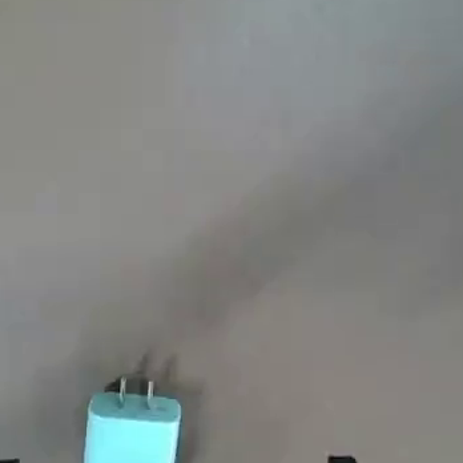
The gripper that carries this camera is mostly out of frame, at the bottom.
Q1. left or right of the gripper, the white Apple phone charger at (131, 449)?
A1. left

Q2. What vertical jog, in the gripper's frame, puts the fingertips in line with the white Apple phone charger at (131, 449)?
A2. down: 30 mm

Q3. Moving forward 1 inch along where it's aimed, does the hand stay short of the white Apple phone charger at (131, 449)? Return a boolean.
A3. true

